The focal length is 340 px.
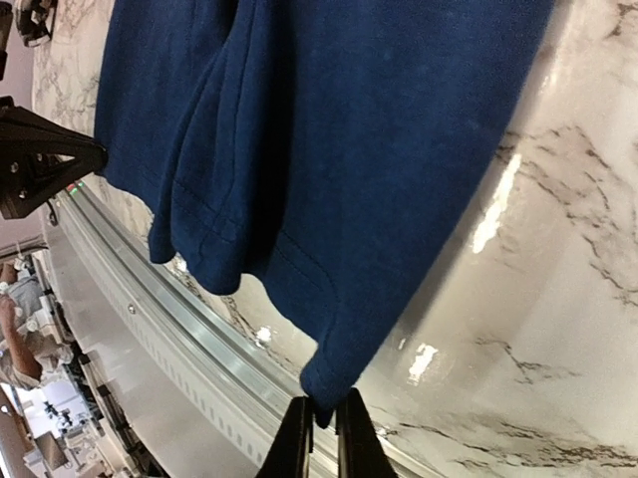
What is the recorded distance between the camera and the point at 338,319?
0.343 ft

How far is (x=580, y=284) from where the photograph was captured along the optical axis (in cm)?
6.7

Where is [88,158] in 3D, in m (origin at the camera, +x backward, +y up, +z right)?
(-0.186, 0.050, -0.143)

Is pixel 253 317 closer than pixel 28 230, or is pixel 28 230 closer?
pixel 253 317

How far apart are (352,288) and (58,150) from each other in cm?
19.6

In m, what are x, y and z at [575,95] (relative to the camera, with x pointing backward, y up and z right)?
(-0.058, 0.033, 0.061)

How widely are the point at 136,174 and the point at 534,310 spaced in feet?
0.636

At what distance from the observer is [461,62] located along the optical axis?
0.066 meters

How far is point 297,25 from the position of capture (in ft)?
0.299

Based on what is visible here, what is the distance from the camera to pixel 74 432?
7.617ft

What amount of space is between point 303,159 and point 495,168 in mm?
57

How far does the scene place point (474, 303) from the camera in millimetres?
88

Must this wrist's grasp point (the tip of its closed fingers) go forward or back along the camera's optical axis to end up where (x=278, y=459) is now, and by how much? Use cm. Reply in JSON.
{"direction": "back", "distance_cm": 3.1}

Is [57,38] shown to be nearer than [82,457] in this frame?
Yes

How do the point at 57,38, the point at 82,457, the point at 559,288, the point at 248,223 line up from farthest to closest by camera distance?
the point at 82,457 > the point at 57,38 > the point at 248,223 > the point at 559,288

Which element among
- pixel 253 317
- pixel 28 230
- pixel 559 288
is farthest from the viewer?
pixel 28 230

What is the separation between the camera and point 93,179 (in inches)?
10.63

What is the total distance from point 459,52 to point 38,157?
0.835 ft

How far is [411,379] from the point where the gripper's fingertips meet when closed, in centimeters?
3.6

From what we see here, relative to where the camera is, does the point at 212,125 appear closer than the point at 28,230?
Yes

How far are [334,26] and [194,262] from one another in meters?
0.090

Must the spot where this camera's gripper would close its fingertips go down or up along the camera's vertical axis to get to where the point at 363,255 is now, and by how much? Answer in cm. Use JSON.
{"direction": "up", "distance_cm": 4.7}

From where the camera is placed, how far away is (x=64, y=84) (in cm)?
29.6

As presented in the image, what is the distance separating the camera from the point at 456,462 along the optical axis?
0.103 metres

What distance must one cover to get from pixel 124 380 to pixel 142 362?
17.0 cm

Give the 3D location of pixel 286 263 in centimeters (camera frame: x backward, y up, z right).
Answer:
(-12.0, -0.9, -0.8)

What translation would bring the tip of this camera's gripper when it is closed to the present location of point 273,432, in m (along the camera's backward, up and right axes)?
(-0.085, -0.063, -0.023)
